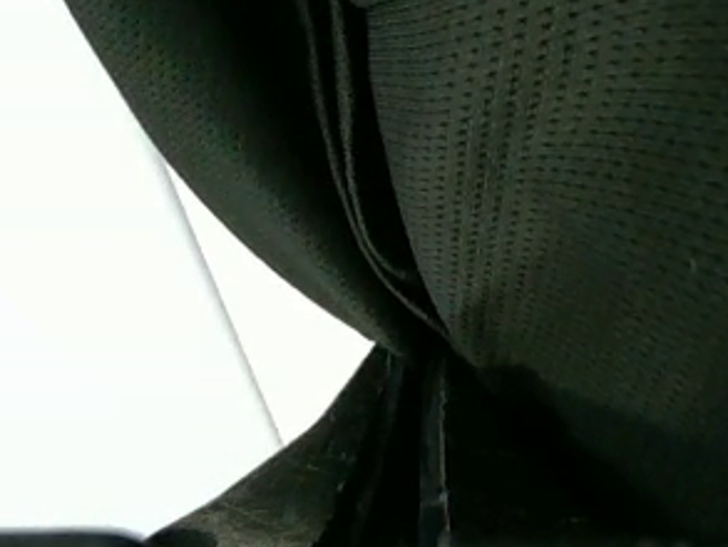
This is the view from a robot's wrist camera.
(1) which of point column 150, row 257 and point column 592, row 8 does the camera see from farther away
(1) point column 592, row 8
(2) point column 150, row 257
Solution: (2)
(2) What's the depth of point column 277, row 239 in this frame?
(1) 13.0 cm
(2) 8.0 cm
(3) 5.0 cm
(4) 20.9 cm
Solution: (1)
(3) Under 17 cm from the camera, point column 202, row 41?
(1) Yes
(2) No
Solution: (1)
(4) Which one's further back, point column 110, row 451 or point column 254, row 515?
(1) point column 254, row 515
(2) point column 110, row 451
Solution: (2)
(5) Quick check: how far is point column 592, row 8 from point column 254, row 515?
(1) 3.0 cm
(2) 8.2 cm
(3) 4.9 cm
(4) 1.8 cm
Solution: (3)
